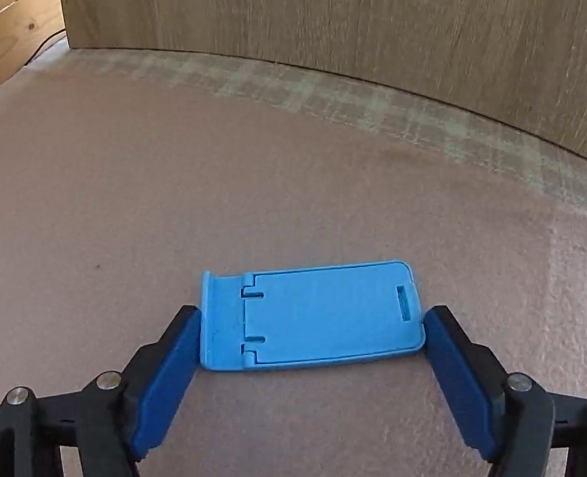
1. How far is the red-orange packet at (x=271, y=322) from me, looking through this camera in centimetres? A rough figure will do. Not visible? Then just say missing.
missing
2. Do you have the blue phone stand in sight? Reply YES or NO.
YES
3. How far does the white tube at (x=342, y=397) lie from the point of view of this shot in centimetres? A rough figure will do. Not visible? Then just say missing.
missing
